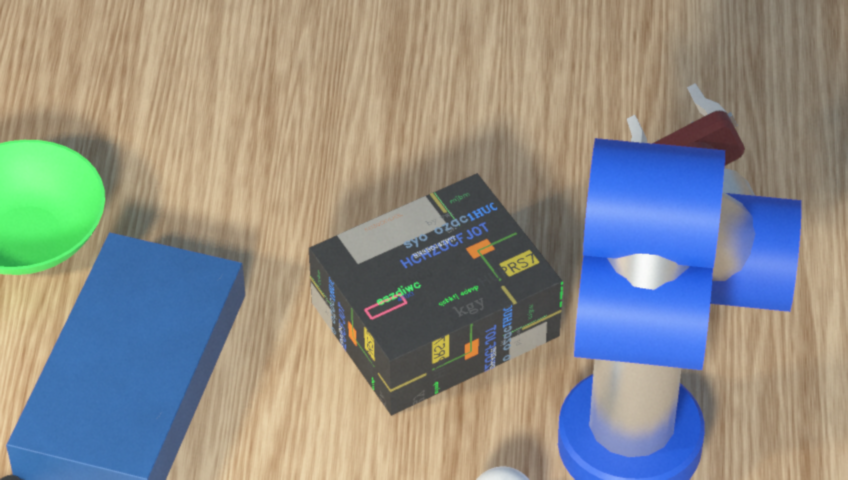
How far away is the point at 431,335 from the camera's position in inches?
86.42

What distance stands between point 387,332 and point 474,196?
174mm

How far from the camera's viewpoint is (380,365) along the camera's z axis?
2.21 metres

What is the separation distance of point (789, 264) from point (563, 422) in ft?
0.82

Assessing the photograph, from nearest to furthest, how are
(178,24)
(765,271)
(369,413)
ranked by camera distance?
(765,271)
(369,413)
(178,24)

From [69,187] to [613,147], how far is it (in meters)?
0.61

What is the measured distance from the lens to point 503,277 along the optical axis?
2.24 metres

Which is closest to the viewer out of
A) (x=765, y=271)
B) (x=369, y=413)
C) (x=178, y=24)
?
(x=765, y=271)

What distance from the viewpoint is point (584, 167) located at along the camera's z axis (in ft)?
7.96

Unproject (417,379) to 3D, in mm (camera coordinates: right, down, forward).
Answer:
(-6, 123, 2220)

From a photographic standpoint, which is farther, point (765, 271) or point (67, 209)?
point (67, 209)

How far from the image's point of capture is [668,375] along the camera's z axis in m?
2.09

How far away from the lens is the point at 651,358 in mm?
2043

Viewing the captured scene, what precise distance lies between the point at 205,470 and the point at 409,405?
0.623ft

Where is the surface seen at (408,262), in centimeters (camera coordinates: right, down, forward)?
(-1.4, 2.0, 224.7)

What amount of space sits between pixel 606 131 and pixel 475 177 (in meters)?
0.20

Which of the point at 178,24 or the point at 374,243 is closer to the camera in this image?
the point at 374,243

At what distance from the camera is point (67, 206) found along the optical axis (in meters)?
2.39

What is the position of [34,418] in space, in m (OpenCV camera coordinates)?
(-0.336, 0.154, 2.180)

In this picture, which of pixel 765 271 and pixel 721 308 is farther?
pixel 721 308

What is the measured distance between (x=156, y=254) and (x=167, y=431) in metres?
0.20

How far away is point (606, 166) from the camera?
78.57 inches

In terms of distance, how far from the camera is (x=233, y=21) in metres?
2.55
